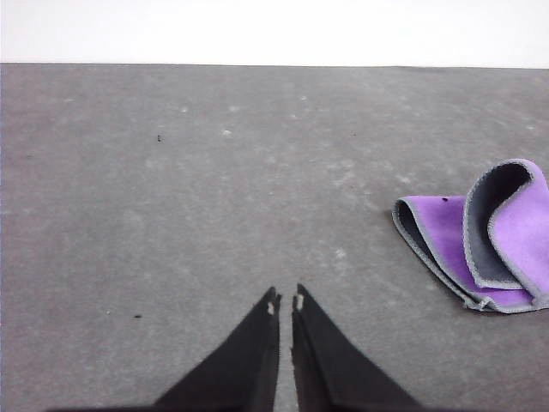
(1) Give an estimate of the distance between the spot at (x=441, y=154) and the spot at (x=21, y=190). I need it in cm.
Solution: 44.0 cm
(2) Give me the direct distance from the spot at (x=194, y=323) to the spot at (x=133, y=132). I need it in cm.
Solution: 28.4 cm
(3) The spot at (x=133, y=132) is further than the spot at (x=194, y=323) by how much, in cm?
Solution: 20.5 cm
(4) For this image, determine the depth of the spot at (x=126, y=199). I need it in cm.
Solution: 34.5 cm
